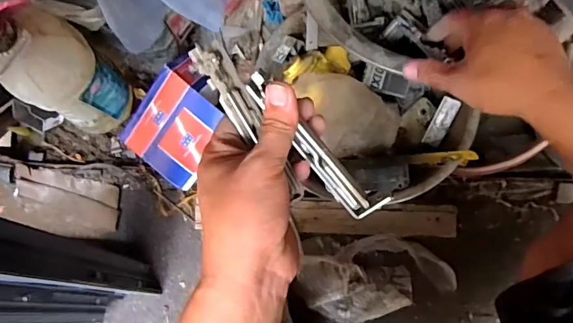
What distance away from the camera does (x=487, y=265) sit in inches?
32.06

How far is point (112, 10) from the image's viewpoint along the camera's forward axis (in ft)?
2.282

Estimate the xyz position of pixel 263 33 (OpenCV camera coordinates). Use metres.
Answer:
(-0.046, -0.252, 0.868)

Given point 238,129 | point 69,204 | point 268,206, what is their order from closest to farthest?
point 268,206 < point 238,129 < point 69,204

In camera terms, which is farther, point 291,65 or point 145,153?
point 145,153

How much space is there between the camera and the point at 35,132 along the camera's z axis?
0.900 meters

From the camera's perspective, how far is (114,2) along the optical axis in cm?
68.8

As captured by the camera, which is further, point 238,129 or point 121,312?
point 121,312

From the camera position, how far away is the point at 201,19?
2.526ft

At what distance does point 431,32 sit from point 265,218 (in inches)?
13.77

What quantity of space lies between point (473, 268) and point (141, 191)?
667 mm

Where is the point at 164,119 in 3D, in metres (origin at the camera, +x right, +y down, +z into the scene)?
(-0.222, -0.076, 0.788)

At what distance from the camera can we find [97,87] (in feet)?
2.462

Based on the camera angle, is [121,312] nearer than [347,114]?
No

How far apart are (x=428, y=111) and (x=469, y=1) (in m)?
0.258

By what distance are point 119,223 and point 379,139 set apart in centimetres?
55.1

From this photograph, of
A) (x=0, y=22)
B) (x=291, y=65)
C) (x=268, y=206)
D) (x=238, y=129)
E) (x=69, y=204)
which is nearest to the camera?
(x=268, y=206)

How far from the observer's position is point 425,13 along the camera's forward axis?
1.896 ft

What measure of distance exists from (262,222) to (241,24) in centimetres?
66.9

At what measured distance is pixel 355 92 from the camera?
0.679m

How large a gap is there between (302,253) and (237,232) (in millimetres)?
578

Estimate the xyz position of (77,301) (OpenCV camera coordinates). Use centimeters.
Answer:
(-36.5, 24.4, 73.7)

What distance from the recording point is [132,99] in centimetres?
87.8
